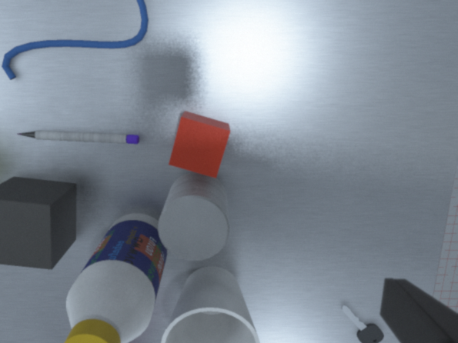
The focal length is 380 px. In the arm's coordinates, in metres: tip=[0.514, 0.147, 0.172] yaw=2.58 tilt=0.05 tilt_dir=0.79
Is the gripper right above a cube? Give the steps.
Cube: at (199, 144)
Going straight down, the gripper lands at: (200, 144)
Error right in the picture: about -0.001 m
Error up in the picture: about 0.000 m
Picture right, in the arm's axes = (cos(yaw), sin(yaw)) = (cos(2.58), sin(2.58)) = (-0.846, 0.533)
Picture up, in the arm's axes = (-sin(yaw), cos(yaw)) = (-0.533, -0.846)
Move = error right * picture right + error up * picture up = -0.001 * (-0.846, 0.533) + 0.000 * (-0.533, -0.846) = (0.001, -0.001) m
New position = tip + move = (0.514, 0.147) + (0.001, -0.001) = (0.515, 0.146) m
Length of the move = sqrt(0.001^2 + (-0.001)^2) = 0.001 m
Lined up (within 0.02 m)? 0.001 < 0.02, so yes
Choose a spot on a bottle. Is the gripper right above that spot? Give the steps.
Bottle: at (114, 293)
Going straight down, the gripper lands at: (200, 144)
Error right in the picture: about -0.050 m
Error up in the picture: about -0.078 m
Picture right, in the arm's axes = (cos(yaw), sin(yaw)) = (cos(2.58), sin(2.58)) = (-0.846, 0.533)
Picture up, in the arm's axes = (-sin(yaw), cos(yaw)) = (-0.533, -0.846)
Move = error right * picture right + error up * picture up = -0.050 * (-0.846, 0.533) + (-0.078) * (-0.533, -0.846) = (0.084, 0.039) m
New position = tip + move = (0.514, 0.147) + (0.084, 0.039) = (0.598, 0.186) m
Length of the move = sqrt(0.084^2 + 0.039^2) = 0.093 m
Lined up (within 0.02 m)? 0.093 >= 0.02, so no
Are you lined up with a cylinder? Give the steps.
Cylinder: at (195, 218)
Going straight down, the gripper lands at: (200, 144)
Error right in the picture: about -0.003 m
Error up in the picture: about -0.047 m
Picture right, in the arm's axes = (cos(yaw), sin(yaw)) = (cos(2.58), sin(2.58)) = (-0.846, 0.533)
Picture up, in the arm's axes = (-sin(yaw), cos(yaw)) = (-0.533, -0.846)
Move = error right * picture right + error up * picture up = -0.003 * (-0.846, 0.533) + (-0.047) * (-0.533, -0.846) = (0.028, 0.038) m
New position = tip + move = (0.514, 0.147) + (0.028, 0.038) = (0.542, 0.185) m
Length of the move = sqrt(0.028^2 + 0.038^2) = 0.047 m
Lined up (within 0.02 m)? 0.047 >= 0.02, so no
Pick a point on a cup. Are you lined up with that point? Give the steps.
Cup: at (211, 329)
Going straight down, the gripper lands at: (200, 144)
Error right in the picture: about 0.008 m
Error up in the picture: about -0.173 m
Picture right, in the arm's axes = (cos(yaw), sin(yaw)) = (cos(2.58), sin(2.58)) = (-0.846, 0.533)
Picture up, in the arm's axes = (-sin(yaw), cos(yaw)) = (-0.533, -0.846)
Move = error right * picture right + error up * picture up = 0.008 * (-0.846, 0.533) + (-0.173) * (-0.533, -0.846) = (0.085, 0.151) m
New position = tip + move = (0.514, 0.147) + (0.085, 0.151) = (0.599, 0.298) m
Length of the move = sqrt(0.085^2 + 0.151^2) = 0.173 m
Lined up (within 0.02 m)? 0.173 >= 0.02, so no
